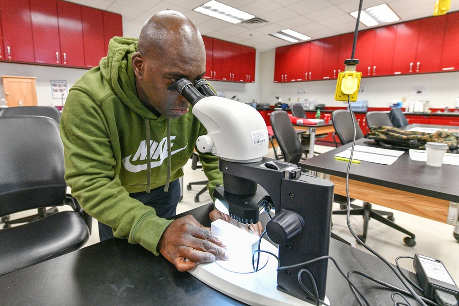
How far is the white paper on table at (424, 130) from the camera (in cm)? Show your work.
Edges: (410, 128), (447, 130)
Real span ≈ 38.1 cm
Span in pixels = √((447 − 410)² + (130 − 128)²) = 37 px
Focal length ≈ 240 px
Distance = focal length × real span / span in pixels = 240 × 38.1 / 37 = 247.1 cm
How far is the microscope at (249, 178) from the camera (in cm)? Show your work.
Edges: (174, 82), (322, 302)
Real span ≈ 46.9 cm
Span in pixels = √((322 − 174)² + (302 − 82)²) = 265 px
Distance = focal length × real span / span in pixels = 240 × 46.9 / 265 = 42.5 cm
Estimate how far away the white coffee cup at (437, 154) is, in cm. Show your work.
Edges: (436, 142), (436, 166)
Real span ≈ 11.4 cm
Span in pixels = 166 − 142 = 24 px
Distance = focal length × real span / span in pixels = 240 × 11.4 / 24 = 114.0 cm
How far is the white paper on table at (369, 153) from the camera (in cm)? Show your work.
Edges: (335, 156), (404, 151)
Real span ≈ 39.0 cm
Span in pixels = √((404 − 335)² + (156 − 151)²) = 69 px
Distance = focal length × real span / span in pixels = 240 × 39.0 / 69 = 135.7 cm
